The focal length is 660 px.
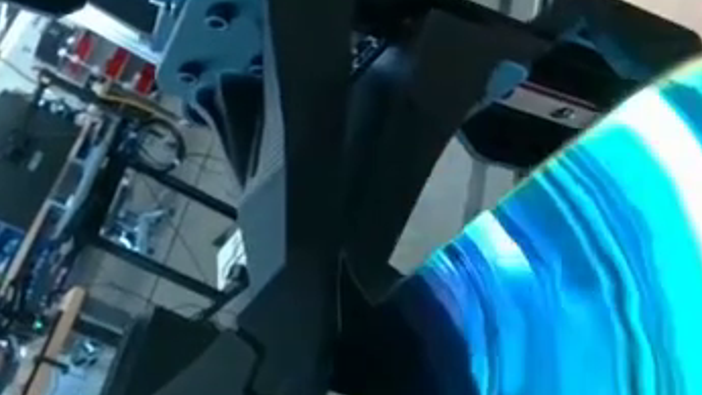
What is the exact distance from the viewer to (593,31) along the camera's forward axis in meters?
0.166

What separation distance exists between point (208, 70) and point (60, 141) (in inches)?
110.87

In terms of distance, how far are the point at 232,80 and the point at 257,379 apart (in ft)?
0.365

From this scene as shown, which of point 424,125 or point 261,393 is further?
point 424,125

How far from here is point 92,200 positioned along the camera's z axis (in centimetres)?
263.5

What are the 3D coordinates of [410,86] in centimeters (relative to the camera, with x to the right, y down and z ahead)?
(1.3, -2.5, 14.8)

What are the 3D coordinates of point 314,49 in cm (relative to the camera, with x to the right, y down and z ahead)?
(-0.8, -3.2, 14.2)

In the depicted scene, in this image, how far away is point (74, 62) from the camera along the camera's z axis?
2992mm

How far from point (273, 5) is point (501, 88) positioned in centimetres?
5.9

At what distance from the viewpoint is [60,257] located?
8.280ft

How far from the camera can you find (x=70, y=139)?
2712 mm

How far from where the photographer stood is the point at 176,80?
16.5 cm

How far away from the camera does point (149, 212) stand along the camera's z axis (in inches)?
114.86

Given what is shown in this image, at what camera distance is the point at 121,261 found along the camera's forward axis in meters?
2.715

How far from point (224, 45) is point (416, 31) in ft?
0.149

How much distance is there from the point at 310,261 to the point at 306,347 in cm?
2.8

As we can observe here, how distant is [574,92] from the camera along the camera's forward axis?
0.174m

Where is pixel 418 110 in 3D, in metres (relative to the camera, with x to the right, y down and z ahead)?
(0.014, -0.020, 0.150)
